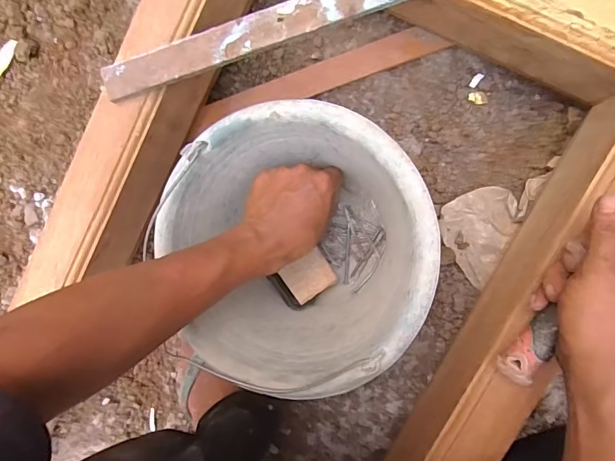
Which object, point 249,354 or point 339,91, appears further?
point 339,91

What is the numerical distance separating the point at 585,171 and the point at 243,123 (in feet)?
1.04

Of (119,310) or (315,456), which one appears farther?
(315,456)

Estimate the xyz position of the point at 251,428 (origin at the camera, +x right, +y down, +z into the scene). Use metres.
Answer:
(-0.047, 0.164, 0.354)

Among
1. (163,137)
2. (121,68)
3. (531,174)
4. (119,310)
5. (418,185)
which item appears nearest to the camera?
(119,310)

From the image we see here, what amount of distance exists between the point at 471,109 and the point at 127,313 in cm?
43.8

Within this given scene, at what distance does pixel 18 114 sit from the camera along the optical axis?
55.1 cm

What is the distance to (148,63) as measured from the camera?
0.39m

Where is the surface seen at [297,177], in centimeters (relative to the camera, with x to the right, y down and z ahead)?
(-1.0, -5.3, 42.4)

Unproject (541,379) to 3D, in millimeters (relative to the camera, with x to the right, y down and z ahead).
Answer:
(208, 132, 382)

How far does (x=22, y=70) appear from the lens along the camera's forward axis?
0.55m

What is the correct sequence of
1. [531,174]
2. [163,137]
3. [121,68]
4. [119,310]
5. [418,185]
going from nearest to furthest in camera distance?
[119,310] < [418,185] < [121,68] < [163,137] < [531,174]

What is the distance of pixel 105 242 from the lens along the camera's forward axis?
45.2 cm

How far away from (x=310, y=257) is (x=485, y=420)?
239 mm

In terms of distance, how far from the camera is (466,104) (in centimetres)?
50.8

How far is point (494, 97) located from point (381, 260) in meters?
0.24

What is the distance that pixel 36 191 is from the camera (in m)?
0.56

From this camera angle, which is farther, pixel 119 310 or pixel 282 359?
pixel 282 359

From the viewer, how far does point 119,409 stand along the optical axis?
0.58 m

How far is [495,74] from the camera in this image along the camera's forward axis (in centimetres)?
50.3

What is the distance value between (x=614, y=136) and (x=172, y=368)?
1.854ft

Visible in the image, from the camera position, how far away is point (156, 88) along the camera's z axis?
1.327 feet

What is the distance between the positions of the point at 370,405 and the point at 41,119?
0.56 m
